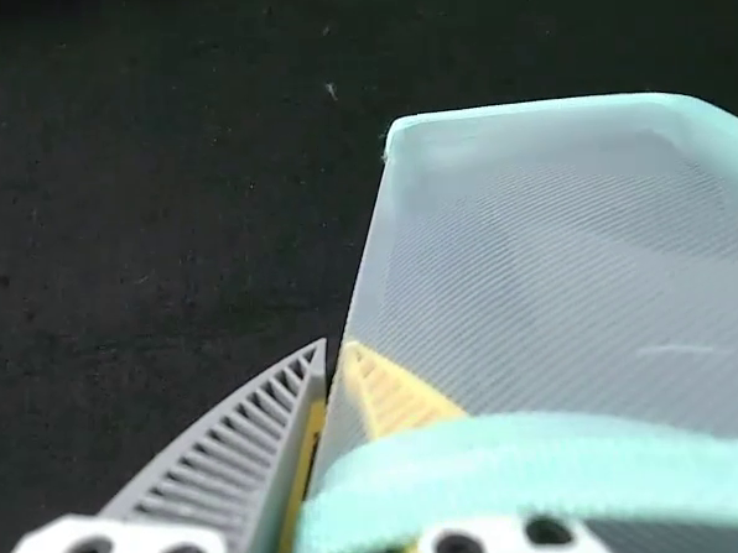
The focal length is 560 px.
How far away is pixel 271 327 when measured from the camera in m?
0.224

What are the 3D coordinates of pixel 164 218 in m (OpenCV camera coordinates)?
(-0.091, -0.026, 0.249)

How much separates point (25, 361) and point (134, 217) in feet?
0.245

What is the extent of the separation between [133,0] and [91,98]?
6.0cm

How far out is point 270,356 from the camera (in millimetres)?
221

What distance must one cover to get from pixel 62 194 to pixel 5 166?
38mm

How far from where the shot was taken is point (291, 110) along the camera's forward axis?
0.257 m

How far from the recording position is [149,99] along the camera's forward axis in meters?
0.271

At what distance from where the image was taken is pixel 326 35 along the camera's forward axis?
26.8 centimetres

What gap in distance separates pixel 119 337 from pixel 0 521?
8.1 centimetres

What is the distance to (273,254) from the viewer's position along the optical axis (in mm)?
235

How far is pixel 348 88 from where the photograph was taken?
0.845ft

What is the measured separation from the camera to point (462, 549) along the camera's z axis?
0.074m

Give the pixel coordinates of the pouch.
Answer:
[551,261]

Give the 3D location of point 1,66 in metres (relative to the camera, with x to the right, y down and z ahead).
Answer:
(-0.192, -0.110, 0.291)
